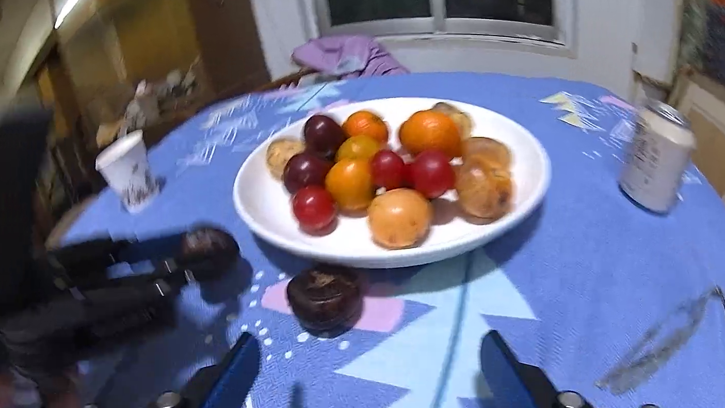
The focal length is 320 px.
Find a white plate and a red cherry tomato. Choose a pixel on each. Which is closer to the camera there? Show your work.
White plate: pixel (261, 199), depth ≈ 24.4 cm
Red cherry tomato: pixel (434, 176), depth ≈ 18.8 cm
Comparison: 18.8 < 24.4
Answer: red cherry tomato
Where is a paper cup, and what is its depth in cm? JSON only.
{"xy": [124, 162], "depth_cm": 27.8}
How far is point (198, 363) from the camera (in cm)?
16.5
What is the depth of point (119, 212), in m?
0.33
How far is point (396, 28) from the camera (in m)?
1.17
